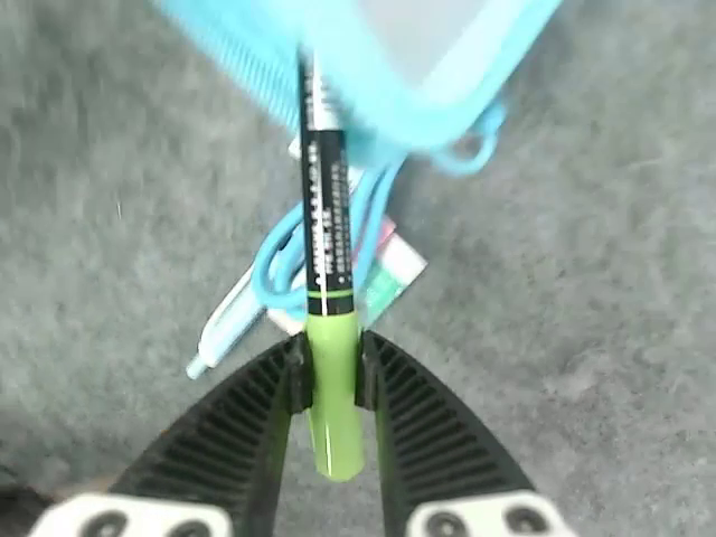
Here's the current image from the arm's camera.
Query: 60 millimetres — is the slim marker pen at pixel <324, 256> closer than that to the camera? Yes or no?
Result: No
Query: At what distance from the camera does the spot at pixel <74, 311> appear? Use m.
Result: About 0.207 metres
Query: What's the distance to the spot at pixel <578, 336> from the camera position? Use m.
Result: About 0.234 metres
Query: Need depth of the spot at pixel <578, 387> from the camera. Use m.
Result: About 0.240 metres
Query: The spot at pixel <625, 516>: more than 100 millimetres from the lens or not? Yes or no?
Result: Yes
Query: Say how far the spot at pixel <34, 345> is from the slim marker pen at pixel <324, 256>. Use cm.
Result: About 15.5 centimetres
